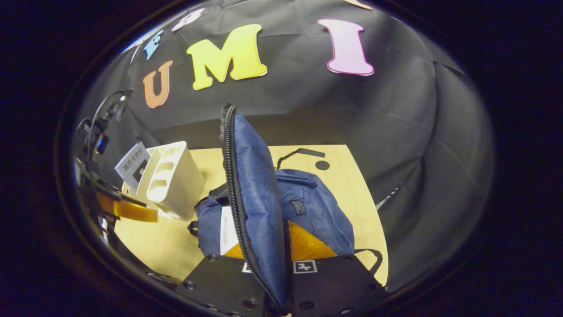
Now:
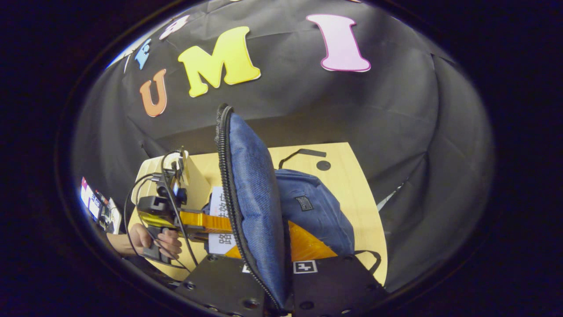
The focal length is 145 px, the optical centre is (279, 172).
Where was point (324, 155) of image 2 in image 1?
[323, 155]
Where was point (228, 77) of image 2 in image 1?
[234, 72]
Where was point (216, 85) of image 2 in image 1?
[221, 79]
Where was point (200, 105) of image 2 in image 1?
[202, 99]
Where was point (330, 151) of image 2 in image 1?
[329, 152]
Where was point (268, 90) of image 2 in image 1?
[272, 87]
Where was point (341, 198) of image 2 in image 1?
[340, 198]
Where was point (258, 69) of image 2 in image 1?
[265, 66]
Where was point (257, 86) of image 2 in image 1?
[262, 83]
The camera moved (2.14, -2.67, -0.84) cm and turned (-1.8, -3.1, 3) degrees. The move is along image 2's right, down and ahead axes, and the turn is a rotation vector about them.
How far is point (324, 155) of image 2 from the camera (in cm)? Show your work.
Match in image 1: (323, 155)
Lens distortion: small
With the camera's turn undone = (323, 155) rotated by (1.8, 3.1, -3) degrees = (331, 147)
Shift in y = 147 - 155 = -8 px, too small to triangulate
Depth by eye: about 54.5 cm
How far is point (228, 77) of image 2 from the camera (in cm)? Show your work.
Match in image 1: (234, 72)
Lens distortion: too large to triangulate
Depth by eye: about 42.4 cm
